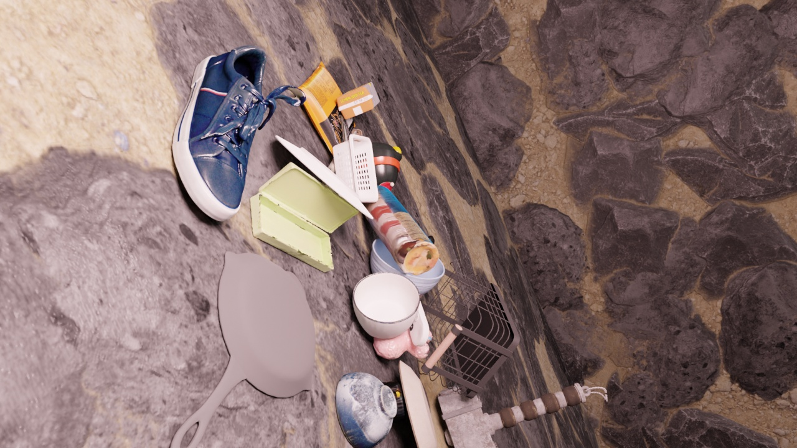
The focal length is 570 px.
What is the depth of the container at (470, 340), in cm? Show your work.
Opposite edges: (471, 273), (471, 397)
Real span across the view ≈ 24.3 cm
Span in pixels = 397 - 273 = 124 px
Depth = focal length * real span / span in pixels = 570 * 24.3 / 124 = 111.7 cm
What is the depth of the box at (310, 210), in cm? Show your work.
Opposite edges: (290, 162), (328, 271)
Real span across the view ≈ 17.7 cm
Span in pixels = sqrt((328 - 290)^2 + (271 - 162)^2) = 115 px
Depth = focal length * real span / span in pixels = 570 * 17.7 / 115 = 87.7 cm
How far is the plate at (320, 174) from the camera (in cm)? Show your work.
Opposite edges: (275, 135), (372, 217)
Real span across the view ≈ 21.1 cm
Span in pixels = sqrt((372 - 275)^2 + (217 - 135)^2) = 127 px
Depth = focal length * real span / span in pixels = 570 * 21.1 / 127 = 94.7 cm
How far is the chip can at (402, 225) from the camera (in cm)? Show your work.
Opposite edges: (377, 186), (438, 260)
Real span across the view ≈ 18.6 cm
Span in pixels = sqrt((438 - 377)^2 + (260 - 186)^2) = 96 px
Depth = focal length * real span / span in pixels = 570 * 18.6 / 96 = 110.4 cm
